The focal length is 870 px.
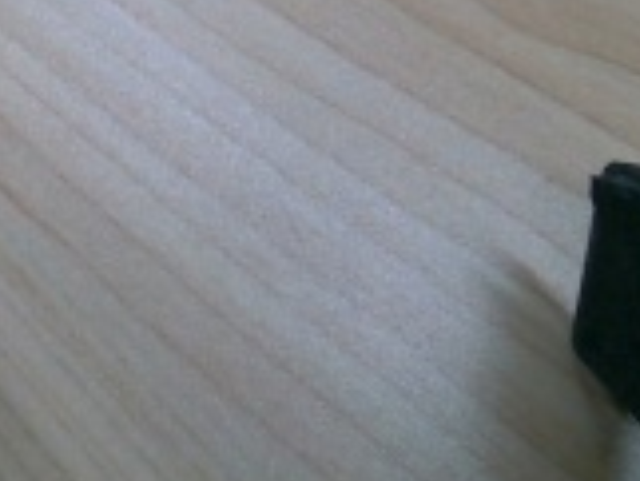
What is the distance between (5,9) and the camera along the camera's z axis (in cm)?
11.3

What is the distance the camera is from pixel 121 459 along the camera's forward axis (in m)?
0.094

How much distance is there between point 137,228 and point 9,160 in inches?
0.74

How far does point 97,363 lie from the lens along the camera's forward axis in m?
0.098

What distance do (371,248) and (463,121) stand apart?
0.075 feet

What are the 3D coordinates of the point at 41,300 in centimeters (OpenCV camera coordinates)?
(-3.3, 0.7, 9.9)

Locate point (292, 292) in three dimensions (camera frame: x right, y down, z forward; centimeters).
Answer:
(-0.4, 0.6, 10.5)

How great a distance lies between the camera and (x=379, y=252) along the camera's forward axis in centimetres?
11.0

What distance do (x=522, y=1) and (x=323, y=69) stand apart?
0.032 meters

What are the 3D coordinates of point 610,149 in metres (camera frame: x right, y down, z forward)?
(0.037, -0.012, 0.122)

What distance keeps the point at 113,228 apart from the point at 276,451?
3.2 centimetres

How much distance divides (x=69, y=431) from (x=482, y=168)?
6.1 centimetres

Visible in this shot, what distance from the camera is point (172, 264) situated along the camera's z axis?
0.340 feet

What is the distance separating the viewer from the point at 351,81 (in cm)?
11.9

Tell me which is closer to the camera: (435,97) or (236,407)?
(236,407)

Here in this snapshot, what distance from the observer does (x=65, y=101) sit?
10.9cm

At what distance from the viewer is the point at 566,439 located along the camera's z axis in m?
0.106

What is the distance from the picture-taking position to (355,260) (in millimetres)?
109

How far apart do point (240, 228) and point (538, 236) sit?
0.037 metres

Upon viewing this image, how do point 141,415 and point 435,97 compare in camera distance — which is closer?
point 141,415
